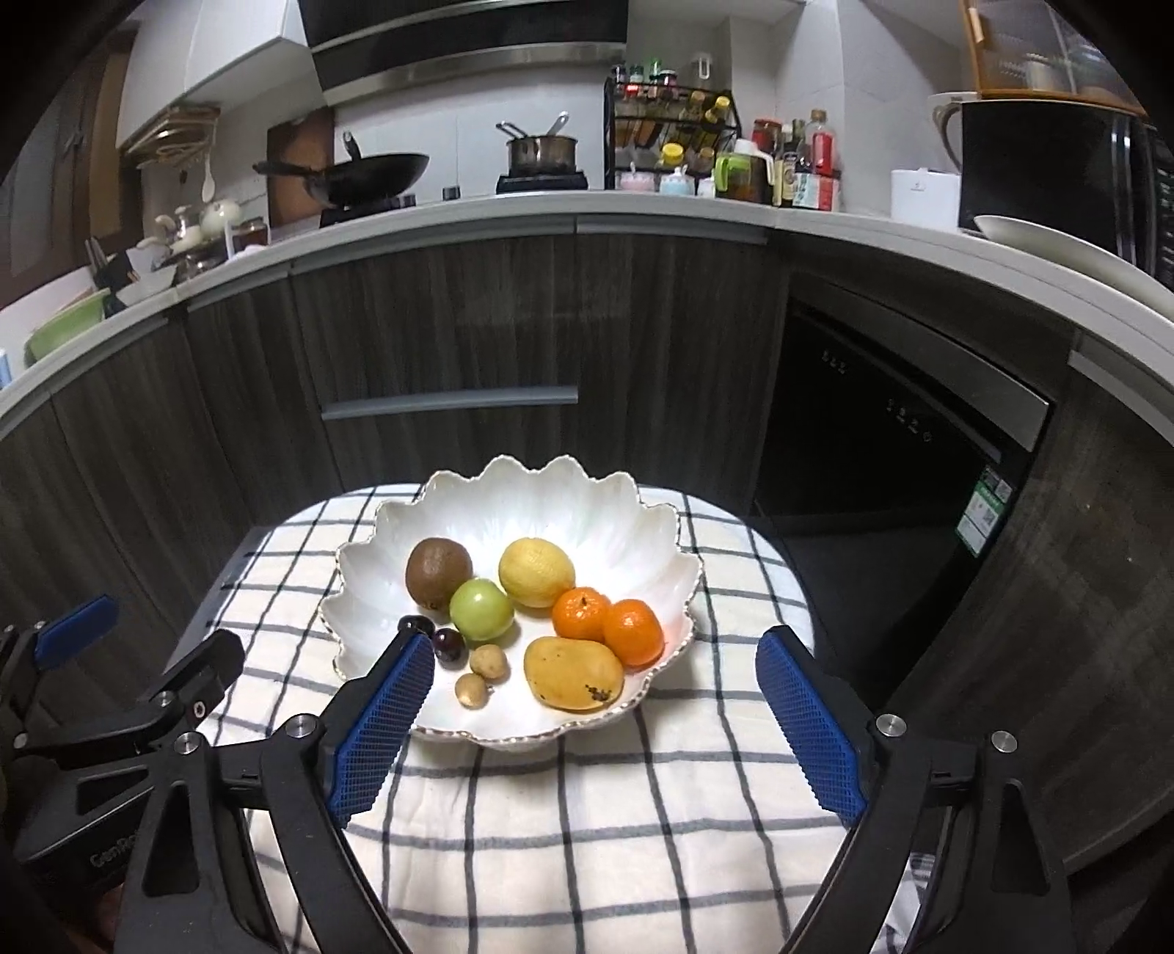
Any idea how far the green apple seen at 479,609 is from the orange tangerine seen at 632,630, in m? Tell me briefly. It's about 0.112 m.
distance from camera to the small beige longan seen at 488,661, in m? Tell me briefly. I'd say 0.298 m.
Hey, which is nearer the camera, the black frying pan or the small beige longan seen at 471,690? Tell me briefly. Going with the small beige longan.
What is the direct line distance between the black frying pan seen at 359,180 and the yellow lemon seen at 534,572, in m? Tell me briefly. It's about 1.003 m.
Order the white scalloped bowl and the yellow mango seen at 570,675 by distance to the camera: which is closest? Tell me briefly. It looks like the yellow mango is nearer.
